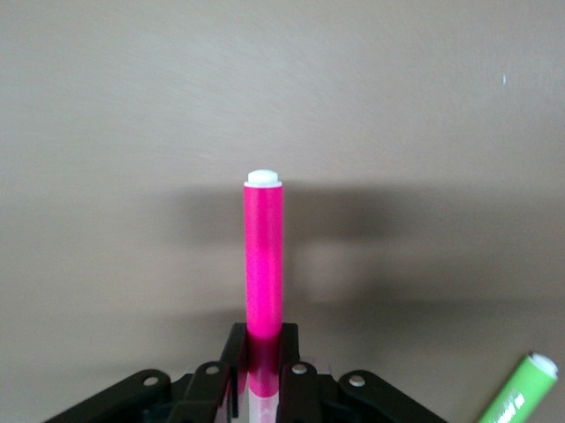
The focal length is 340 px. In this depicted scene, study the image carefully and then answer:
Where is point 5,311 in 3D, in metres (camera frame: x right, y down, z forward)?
(-0.158, 0.054, 0.191)

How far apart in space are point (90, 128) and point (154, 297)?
95mm

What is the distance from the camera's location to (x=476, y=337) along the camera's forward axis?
0.19 metres

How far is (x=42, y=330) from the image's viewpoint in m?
0.19

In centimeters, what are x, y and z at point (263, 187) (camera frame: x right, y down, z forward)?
(-0.8, -1.0, 12.4)

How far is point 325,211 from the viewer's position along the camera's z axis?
7.02 inches

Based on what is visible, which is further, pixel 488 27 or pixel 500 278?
pixel 500 278

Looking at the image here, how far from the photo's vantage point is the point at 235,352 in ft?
0.44

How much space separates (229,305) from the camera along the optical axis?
0.620 ft

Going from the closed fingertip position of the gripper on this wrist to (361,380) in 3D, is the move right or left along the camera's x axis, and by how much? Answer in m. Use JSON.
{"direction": "right", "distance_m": 0.035}

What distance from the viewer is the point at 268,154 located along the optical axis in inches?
6.81

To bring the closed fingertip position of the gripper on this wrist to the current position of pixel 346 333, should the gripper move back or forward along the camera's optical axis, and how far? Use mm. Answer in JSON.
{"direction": "forward", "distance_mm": 27}

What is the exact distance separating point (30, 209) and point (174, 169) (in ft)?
0.27

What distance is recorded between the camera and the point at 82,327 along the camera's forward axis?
193 mm

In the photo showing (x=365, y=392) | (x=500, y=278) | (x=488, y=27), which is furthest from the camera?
(x=500, y=278)

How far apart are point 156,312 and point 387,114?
16.2cm

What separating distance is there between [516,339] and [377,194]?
0.12 m

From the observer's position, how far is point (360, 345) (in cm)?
19.3

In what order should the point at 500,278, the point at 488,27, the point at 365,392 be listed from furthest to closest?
the point at 500,278 > the point at 488,27 > the point at 365,392

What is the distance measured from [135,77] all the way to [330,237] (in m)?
0.13

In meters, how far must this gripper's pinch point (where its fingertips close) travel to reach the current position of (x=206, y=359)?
0.05

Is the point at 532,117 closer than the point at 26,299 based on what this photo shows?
Yes

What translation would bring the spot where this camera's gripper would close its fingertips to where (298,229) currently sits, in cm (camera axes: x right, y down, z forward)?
(1.7, -5.5, 1.6)

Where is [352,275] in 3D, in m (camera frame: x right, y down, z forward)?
(0.036, 0.032, 0.185)

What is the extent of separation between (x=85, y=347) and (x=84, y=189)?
92mm

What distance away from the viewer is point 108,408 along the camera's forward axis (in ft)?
0.32

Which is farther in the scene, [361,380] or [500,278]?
[500,278]
